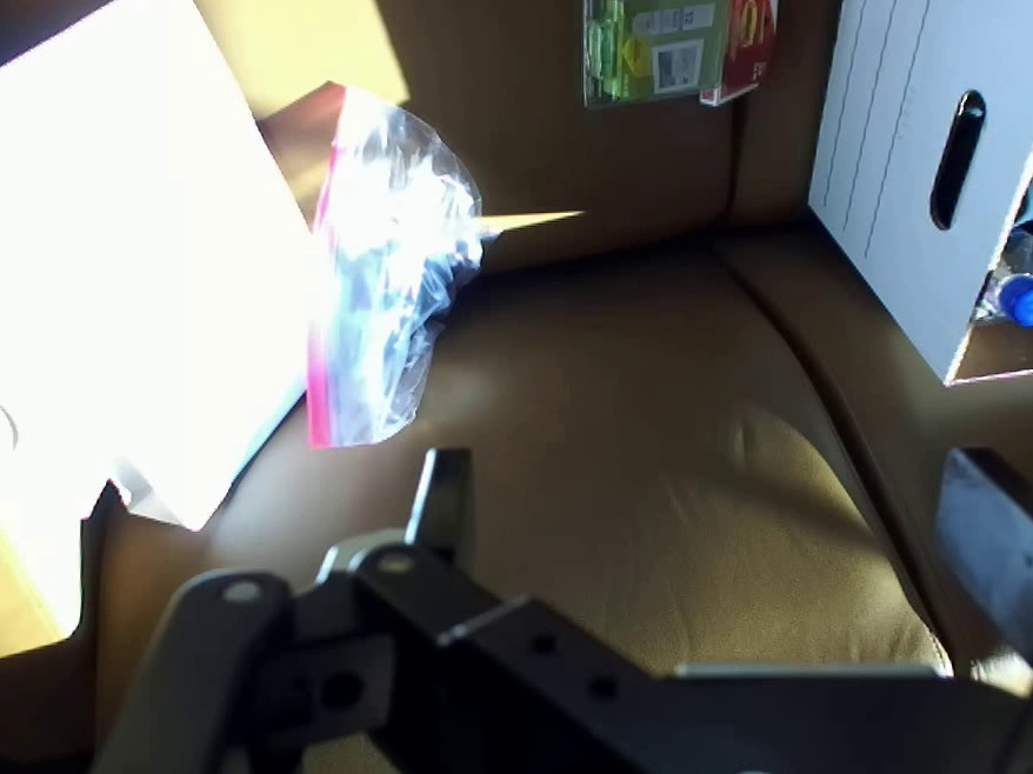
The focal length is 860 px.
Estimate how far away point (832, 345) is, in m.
0.771
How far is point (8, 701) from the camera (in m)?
0.603
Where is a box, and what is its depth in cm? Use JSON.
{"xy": [961, 46], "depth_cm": 57.4}
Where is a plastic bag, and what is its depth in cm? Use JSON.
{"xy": [401, 205], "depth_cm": 67.6}
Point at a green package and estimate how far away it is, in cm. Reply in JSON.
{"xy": [653, 14], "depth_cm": 65.4}
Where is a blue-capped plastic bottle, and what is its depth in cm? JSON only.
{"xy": [1019, 299], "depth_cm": 61.3}
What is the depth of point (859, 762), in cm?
8.3
